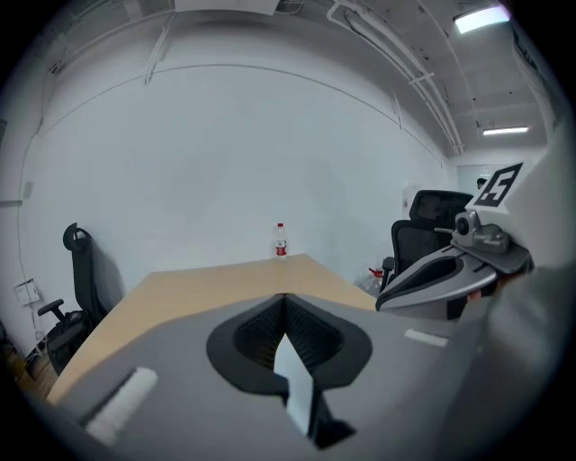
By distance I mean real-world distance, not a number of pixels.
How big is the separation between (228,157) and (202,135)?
0.20m

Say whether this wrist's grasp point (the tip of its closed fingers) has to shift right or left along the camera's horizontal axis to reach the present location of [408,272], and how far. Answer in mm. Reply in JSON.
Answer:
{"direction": "right", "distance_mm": 126}

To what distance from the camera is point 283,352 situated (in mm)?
294

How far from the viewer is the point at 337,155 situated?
0.93 m

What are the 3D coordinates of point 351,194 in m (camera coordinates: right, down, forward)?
(0.530, -0.269, 1.033)

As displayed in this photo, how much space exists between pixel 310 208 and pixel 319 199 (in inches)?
4.05

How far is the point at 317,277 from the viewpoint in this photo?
2.001ft

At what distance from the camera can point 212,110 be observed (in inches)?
23.15

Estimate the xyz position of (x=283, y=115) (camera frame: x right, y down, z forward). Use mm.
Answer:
(-18, -741, 745)

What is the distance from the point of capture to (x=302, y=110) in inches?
30.87

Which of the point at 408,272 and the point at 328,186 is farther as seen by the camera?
the point at 328,186

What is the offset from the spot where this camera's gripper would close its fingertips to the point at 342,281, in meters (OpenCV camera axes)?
(0.243, 0.189, 0.453)

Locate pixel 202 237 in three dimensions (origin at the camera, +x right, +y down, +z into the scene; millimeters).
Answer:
(-469, 54, 689)

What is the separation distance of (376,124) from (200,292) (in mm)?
2001

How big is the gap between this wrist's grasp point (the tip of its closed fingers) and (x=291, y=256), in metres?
0.80

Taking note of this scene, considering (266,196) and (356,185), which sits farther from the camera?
(356,185)

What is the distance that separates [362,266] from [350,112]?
1.47 m

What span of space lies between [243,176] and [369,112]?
1464 millimetres

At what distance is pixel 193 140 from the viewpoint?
58.8 cm

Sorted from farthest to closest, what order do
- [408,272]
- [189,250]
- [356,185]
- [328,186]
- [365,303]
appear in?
[356,185] > [328,186] > [189,250] > [365,303] > [408,272]

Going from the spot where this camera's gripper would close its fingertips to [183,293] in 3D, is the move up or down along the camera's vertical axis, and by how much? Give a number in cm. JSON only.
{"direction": "down", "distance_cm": 22.8}

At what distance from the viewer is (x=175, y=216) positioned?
61.5 cm

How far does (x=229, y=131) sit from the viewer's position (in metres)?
0.65

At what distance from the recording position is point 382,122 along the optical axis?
3.664 feet

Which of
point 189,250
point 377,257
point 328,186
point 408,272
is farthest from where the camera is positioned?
point 377,257

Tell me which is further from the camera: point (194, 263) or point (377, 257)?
point (377, 257)

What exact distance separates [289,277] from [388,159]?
159.3 centimetres
